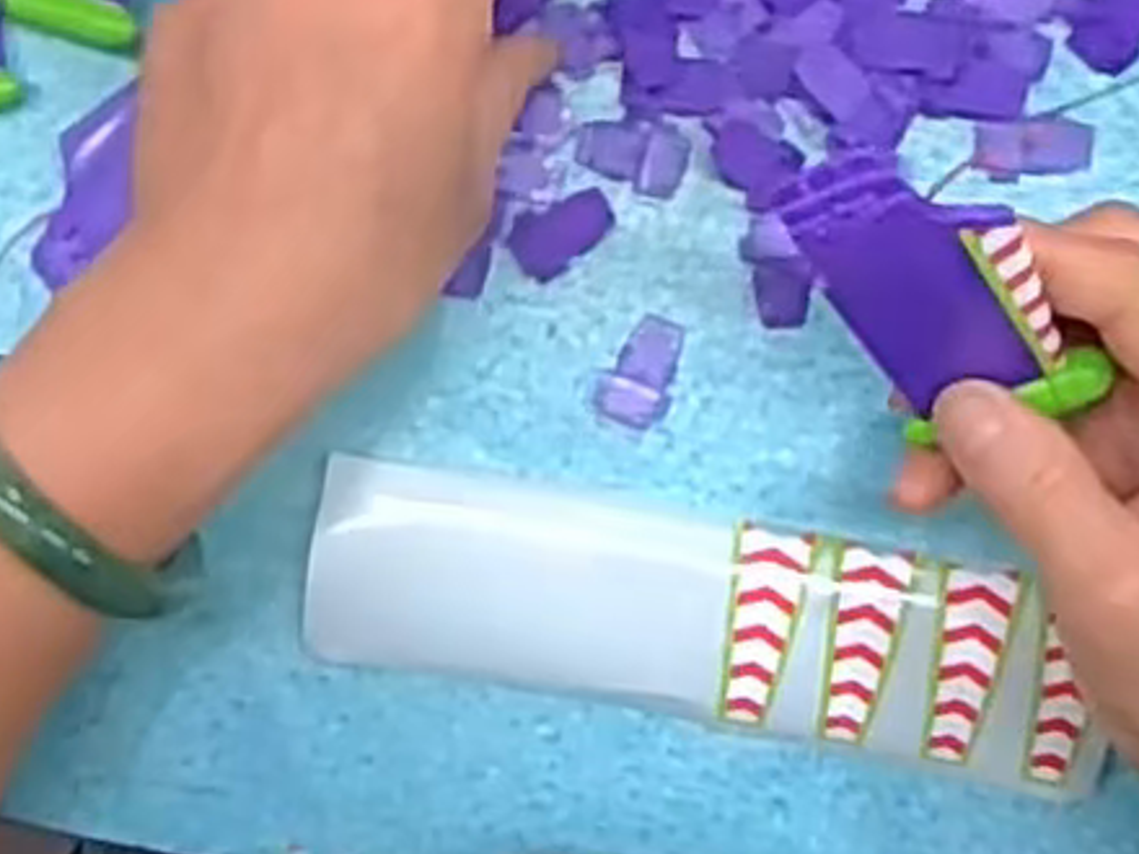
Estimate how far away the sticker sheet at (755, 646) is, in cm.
42.7
